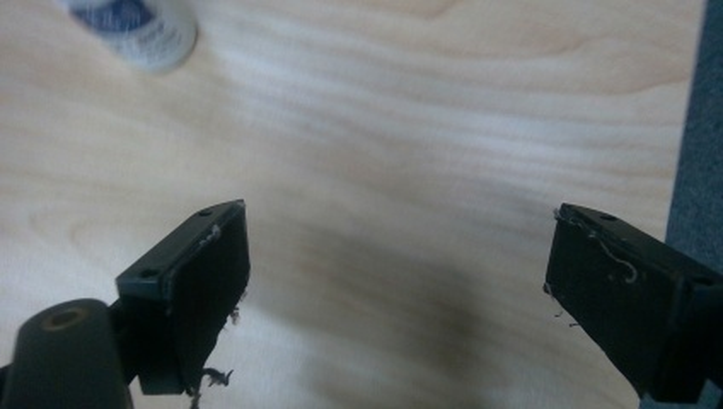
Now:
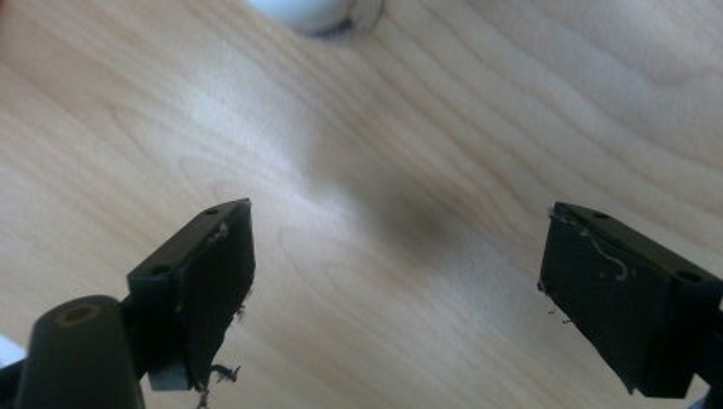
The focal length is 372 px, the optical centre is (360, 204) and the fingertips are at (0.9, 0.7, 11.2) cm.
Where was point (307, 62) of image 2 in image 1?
[147, 89]
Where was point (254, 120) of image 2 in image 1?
[106, 153]
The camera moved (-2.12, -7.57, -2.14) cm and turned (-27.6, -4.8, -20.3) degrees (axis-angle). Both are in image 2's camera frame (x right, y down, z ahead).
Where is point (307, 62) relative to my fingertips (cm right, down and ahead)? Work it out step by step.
In image 1: (147, 89)
Lens distortion: small
Without the rotation = (147, 89) rotated by (27.6, 4.8, 20.3) degrees = (220, -248)
Disparity in y = -248 − 62 = -310 px
Pixels from centre = -248 − 204 = -452 px
Depth = (focal length × move down − pixels from centre × move ahead) ÷ disparity = (372 × (-7.57) − (-452) × (-2.14)) ÷ (-310) = (-2816.04 − 967.28) ÷ (-310) = -3783.32 ÷ (-310) = 12.2 cm
Right of the camera = (x − centre x) × depth ÷ focal length = (307 − 360) × 12.2 ÷ 372 = -1.7 cm
Down from the camera = (y − centre y) × depth ÷ focal length = (62 − 204) × 12.2 ÷ 372 = -4.7 cm
Offset = (right, down, depth) − fingertips = (-1.7, -4.7, 12.2) − (0.9, 0.7, 11.2) = (-2.6, -5.4, 1.0) cm
Between the fingers? no
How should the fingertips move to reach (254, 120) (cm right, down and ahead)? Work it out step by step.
In image 1: (106, 153)
Lens distortion: small
Without the rotation = (106, 153) rotated by (27.6, 4.8, 20.3) degrees = (162, -157)
Disparity in y = -157 − 120 = -277 px
Pixels from centre = -157 − 204 = -361 px
Depth = (focal length × move down − pixels from centre × move ahead) ÷ disparity = (372 × (-7.57) − (-361) × (-2.14)) ÷ (-277) = (-2816.04 − 772.54) ÷ (-277) = -3588.58 ÷ (-277) = 13.0 cm
Right of the camera = (x − centre x) × depth ÷ focal length = (254 − 360) × 13.0 ÷ 372 = -3.7 cm
Down from the camera = (y − centre y) × depth ÷ focal length = (120 − 204) × 13.0 ÷ 372 = -2.9 cm
Offset = (right, down, depth) − fingertips = (-3.7, -2.9, 13.0) − (0.9, 0.7, 11.2) = (-4.6, -3.6, 1.8) cm
Between the fingers? no
